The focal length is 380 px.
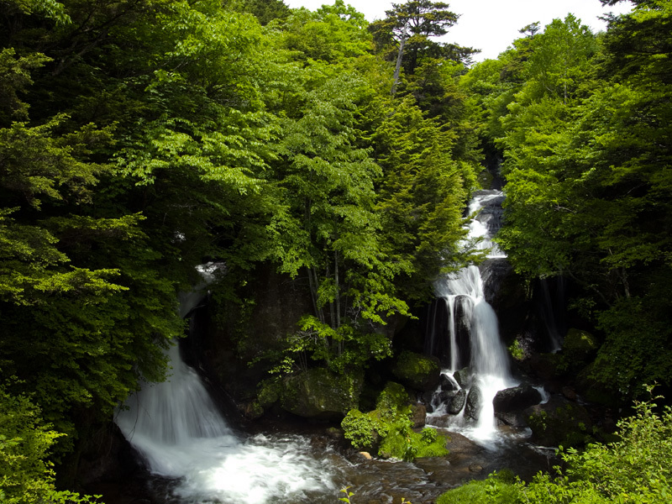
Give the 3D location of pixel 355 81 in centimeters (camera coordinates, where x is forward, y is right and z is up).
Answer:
(1411, 71, 629)

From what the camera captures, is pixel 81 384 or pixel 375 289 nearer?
pixel 81 384

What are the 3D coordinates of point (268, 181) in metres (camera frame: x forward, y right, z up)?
(13.23, -2.36, 2.46)

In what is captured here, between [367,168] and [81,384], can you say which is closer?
[81,384]

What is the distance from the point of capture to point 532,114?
20.2 metres

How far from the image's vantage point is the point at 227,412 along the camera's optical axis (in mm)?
12958

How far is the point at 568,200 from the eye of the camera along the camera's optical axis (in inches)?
550

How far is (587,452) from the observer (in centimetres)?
644

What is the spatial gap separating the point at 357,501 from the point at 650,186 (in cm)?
1366

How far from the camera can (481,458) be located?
11444mm

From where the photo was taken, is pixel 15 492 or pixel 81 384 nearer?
pixel 15 492

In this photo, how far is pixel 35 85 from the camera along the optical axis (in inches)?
299

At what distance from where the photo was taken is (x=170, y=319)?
9.69 metres

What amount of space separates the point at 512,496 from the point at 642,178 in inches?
414

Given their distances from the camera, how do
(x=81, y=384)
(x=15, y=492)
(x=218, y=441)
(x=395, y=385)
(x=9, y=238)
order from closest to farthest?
1. (x=15, y=492)
2. (x=9, y=238)
3. (x=81, y=384)
4. (x=218, y=441)
5. (x=395, y=385)

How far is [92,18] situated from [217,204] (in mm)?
4667

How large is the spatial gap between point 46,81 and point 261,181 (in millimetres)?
4749

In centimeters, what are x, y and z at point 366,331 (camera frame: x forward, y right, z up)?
(1445, 114, -299)

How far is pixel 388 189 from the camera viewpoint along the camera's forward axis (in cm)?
1587

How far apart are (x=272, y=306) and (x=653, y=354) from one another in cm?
1166

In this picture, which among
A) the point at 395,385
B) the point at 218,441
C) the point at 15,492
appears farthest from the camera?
the point at 395,385

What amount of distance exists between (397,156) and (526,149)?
587cm

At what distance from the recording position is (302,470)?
10.5m
